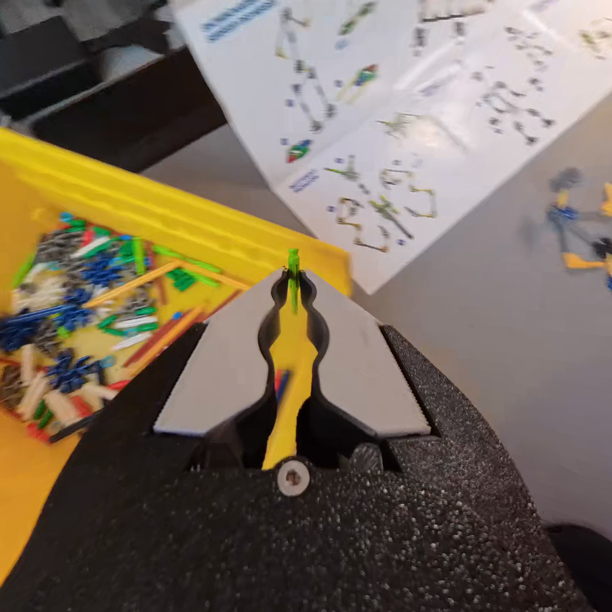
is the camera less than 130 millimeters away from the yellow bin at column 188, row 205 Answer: No.
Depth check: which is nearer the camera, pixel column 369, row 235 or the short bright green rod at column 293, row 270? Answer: short bright green rod at column 293, row 270
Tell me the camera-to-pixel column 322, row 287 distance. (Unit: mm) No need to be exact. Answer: 117
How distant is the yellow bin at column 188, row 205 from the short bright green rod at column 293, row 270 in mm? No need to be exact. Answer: 86
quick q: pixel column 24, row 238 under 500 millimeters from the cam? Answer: Yes.
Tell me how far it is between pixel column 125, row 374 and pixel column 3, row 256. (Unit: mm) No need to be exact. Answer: 141
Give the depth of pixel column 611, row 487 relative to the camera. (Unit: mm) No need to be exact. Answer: 241
